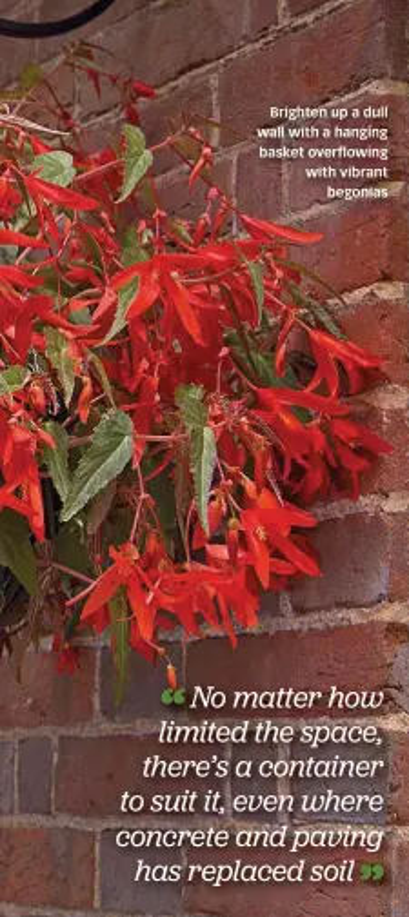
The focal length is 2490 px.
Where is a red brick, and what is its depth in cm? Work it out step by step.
Pixel: (117, 772)
Endpoints: (57, 781), (220, 752)
Apparent span = √((220 - 57)² + (781 - 752)²) = 166 px
Physical span ≈ 14.5 cm
Depth = focal length · physical span / apparent span = 2490 · 14.5 / 166 = 217.5 cm
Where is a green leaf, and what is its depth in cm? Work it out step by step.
Pixel: (199, 445)
Endpoints: (191, 385), (208, 529)
Apparent span = √((208 - 191)² + (529 - 385)²) = 145 px
Physical span ≈ 9.6 cm
Depth = focal length · physical span / apparent span = 2490 · 9.6 / 145 = 164.9 cm
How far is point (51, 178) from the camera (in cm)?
173.3
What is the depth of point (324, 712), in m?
1.95
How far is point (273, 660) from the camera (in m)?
2.01
